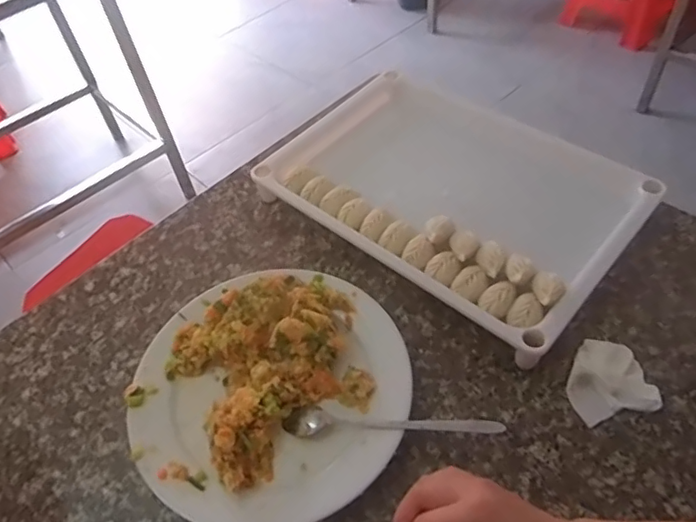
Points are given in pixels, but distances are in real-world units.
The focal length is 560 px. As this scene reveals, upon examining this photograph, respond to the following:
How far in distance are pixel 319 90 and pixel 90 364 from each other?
1650 mm

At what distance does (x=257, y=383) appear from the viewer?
1.608ft

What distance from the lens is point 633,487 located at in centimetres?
44.5

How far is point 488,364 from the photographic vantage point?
52.1cm

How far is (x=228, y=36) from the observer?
2298 mm

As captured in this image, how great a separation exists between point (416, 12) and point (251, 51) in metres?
0.673

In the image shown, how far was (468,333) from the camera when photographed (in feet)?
1.783

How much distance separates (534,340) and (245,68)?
6.080 feet

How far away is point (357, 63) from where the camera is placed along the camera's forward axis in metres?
2.104

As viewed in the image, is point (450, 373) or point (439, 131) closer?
point (450, 373)

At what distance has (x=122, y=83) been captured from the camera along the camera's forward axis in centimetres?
177.6

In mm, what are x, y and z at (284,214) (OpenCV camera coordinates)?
(-75, -55, 661)

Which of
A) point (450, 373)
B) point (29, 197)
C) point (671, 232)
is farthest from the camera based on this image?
point (29, 197)

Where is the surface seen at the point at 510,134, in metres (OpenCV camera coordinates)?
(0.195, -0.151, 0.668)

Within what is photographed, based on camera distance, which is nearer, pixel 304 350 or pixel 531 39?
pixel 304 350

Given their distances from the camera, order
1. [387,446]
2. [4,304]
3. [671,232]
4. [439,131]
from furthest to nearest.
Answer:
[4,304] > [439,131] > [671,232] > [387,446]

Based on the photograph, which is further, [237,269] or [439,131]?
[439,131]

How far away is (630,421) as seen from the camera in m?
0.476

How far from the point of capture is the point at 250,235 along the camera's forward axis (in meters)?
0.644

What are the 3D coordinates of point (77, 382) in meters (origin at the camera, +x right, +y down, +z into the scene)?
(-0.264, 0.119, 0.545)

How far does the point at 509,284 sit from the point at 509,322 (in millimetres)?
37

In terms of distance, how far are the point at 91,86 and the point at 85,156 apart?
28.7 cm

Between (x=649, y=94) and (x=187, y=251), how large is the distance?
1.689 m
